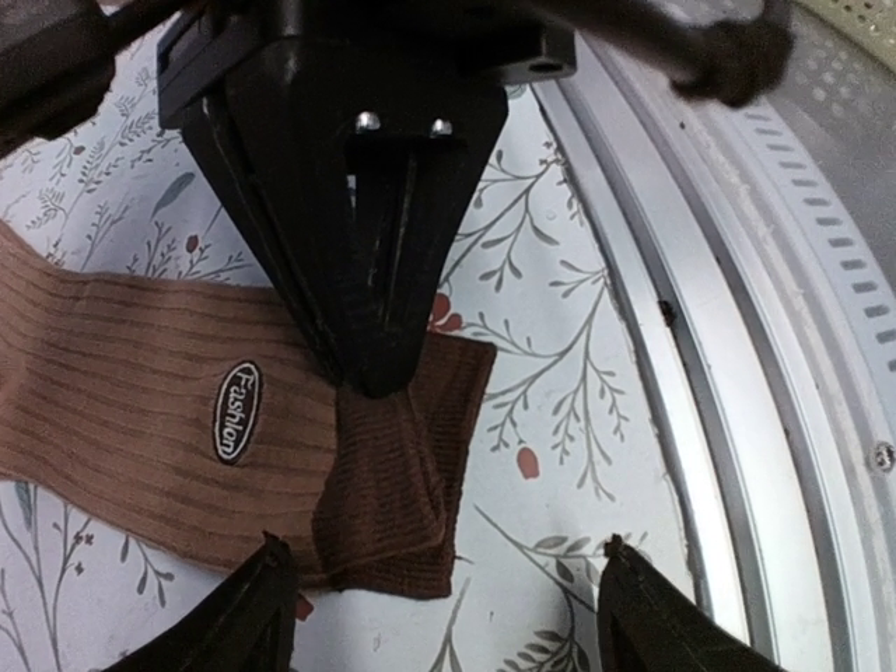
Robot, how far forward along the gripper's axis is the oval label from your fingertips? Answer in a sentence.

The oval label is 36 mm ahead.

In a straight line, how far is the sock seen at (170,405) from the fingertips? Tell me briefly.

About 89 mm straight-line.

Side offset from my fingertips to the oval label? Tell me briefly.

Just about 55 mm left.

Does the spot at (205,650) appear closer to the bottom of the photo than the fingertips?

Yes.

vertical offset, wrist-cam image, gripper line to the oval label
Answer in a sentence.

Go 18 mm up.

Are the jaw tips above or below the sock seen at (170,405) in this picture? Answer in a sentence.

The jaw tips appear below the sock seen at (170,405) in the picture.

